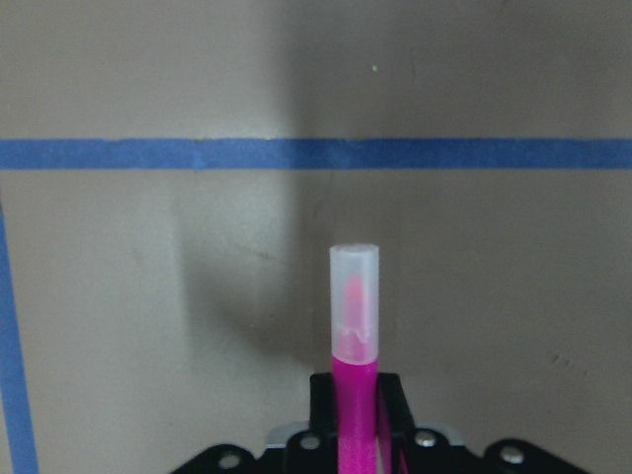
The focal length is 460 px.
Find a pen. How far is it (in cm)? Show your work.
Location: (354, 264)
Endpoints: (332, 358), (377, 358)
Span in the image = 377 - 332 = 45 px
Actual span ≈ 1.5 cm
Distance from the camera = focal length * actual span / span in the image = 460 * 1.5 / 45 = 15.3 cm
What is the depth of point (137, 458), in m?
0.19
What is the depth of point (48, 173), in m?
0.16
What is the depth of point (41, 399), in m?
0.18
